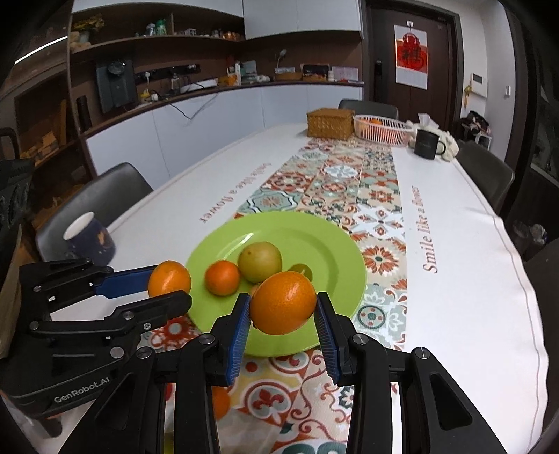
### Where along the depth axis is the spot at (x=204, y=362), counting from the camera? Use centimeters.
I'd estimate 6.3 cm.

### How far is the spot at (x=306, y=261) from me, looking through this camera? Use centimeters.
It's roughly 27.0 cm from the lens.

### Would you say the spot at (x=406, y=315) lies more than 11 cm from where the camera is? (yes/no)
yes

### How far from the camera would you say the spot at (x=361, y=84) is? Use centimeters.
That's 137.6 cm.

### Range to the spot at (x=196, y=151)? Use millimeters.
Roughly 1173 mm from the viewpoint.

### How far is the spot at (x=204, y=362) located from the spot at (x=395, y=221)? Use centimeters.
approx 35.5 cm

